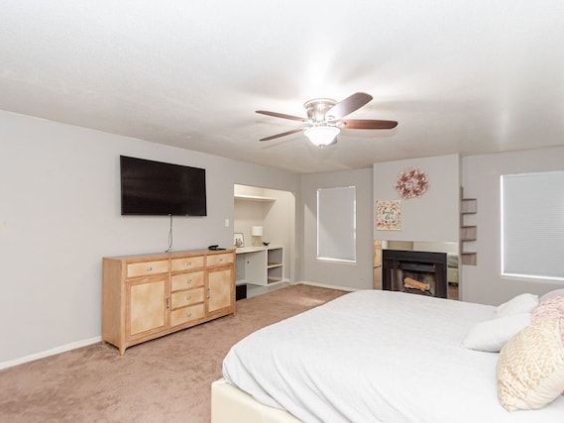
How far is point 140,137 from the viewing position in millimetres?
3850

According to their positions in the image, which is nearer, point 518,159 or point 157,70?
point 157,70

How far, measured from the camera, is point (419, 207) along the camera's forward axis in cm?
494

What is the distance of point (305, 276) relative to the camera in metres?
6.71

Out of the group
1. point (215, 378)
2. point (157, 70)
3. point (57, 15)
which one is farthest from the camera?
point (215, 378)

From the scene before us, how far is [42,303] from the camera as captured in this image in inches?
125

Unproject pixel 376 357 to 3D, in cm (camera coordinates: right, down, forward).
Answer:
(49, 76, 166)

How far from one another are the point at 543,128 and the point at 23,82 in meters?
4.82

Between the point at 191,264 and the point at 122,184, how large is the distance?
1232 mm

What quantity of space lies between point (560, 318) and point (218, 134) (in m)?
3.32

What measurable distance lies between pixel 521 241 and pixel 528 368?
406 centimetres

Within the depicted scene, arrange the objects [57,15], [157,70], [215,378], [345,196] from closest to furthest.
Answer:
1. [57,15]
2. [157,70]
3. [215,378]
4. [345,196]

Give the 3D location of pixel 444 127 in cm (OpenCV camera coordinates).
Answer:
(174, -90, 340)

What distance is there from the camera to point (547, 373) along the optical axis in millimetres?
1181

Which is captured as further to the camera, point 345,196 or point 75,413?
point 345,196

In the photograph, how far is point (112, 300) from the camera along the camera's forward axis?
11.1ft

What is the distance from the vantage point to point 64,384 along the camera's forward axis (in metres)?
2.64

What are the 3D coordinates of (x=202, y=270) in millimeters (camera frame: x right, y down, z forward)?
(-1003, 752, 4049)

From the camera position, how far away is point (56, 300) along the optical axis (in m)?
3.27

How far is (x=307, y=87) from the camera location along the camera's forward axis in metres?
2.37

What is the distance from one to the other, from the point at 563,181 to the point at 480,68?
10.9 feet

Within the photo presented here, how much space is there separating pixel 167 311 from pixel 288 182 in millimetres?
3574

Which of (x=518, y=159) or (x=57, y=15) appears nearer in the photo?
(x=57, y=15)
